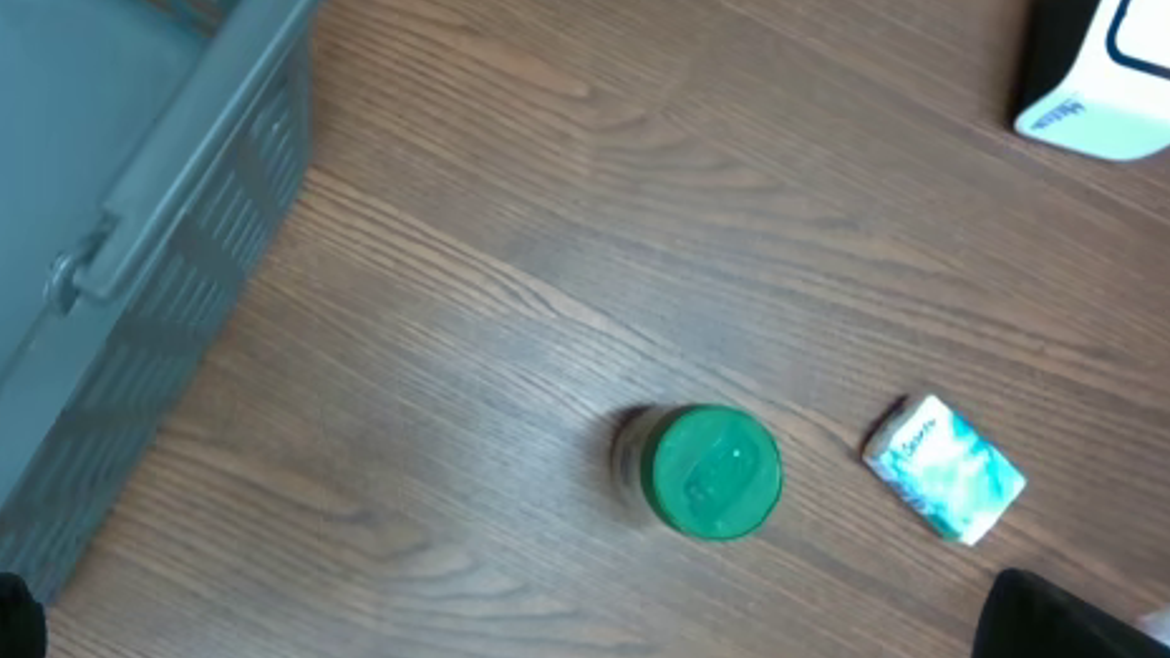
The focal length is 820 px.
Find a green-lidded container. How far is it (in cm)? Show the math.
Position in the image: (694, 452)
Opposite edges: (698, 407), (698, 538)
Apparent size = 538 - 407 = 131 px
Real size: about 6.3 cm
Depth = focal length * real size / apparent size = 820 * 6.3 / 131 = 39.4 cm
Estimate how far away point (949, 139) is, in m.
0.515
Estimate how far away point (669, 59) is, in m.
0.506
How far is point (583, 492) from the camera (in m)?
0.474
